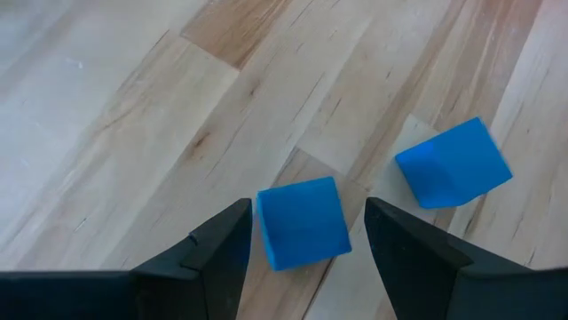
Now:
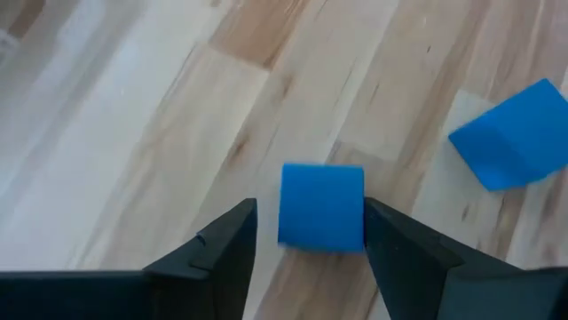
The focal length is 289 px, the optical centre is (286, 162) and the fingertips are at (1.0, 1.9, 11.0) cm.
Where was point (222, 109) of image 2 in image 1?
[187, 100]
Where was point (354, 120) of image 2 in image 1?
[314, 129]
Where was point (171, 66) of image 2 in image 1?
[138, 49]
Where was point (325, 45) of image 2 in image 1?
[295, 55]
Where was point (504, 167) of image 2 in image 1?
[438, 189]
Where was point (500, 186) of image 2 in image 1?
[435, 205]
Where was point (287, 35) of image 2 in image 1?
[260, 39]
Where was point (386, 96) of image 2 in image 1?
[346, 111]
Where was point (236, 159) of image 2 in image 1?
[196, 151]
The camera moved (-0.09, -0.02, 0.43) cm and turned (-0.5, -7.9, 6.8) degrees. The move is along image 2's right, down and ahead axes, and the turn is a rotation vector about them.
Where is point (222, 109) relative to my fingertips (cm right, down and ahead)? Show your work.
Match in image 1: (187, 100)
Lens distortion: small
Corrected for the turn = (187, 100) rotated by (0.5, 7.9, -6.8) degrees = (223, 109)
Shift in x = 223 - 222 = 1 px, too small to triangulate
Estimated depth ≈ 14.3 cm
Right of the camera = (x - centre x) × depth / focal length = (222 - 286) × 14.3 / 289 = -3.2 cm
Down from the camera = (y - centre y) × depth / focal length = (109 - 162) × 14.3 / 289 = -2.6 cm
Offset = (right, down, depth) - fingertips = (-3.2, -2.6, 14.3) - (1.0, 1.9, 11.0) = (-4.2, -4.5, 3.3) cm
Between the fingers? no
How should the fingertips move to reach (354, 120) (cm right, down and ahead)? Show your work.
Match in image 1: (314, 129)
Lens distortion: small
Corrected for the turn = (314, 129) rotated by (0.5, 7.9, -6.8) degrees = (351, 120)
Shift in x = 351 - 354 = -3 px, too small to triangulate
Estimated depth ≈ 13.9 cm
Right of the camera = (x - centre x) × depth / focal length = (354 - 286) × 13.9 / 289 = 3.3 cm
Down from the camera = (y - centre y) × depth / focal length = (120 - 162) × 13.9 / 289 = -2.0 cm
Offset = (right, down, depth) - fingertips = (3.3, -2.0, 13.9) - (1.0, 1.9, 11.0) = (2.3, -3.9, 2.9) cm
Between the fingers? no
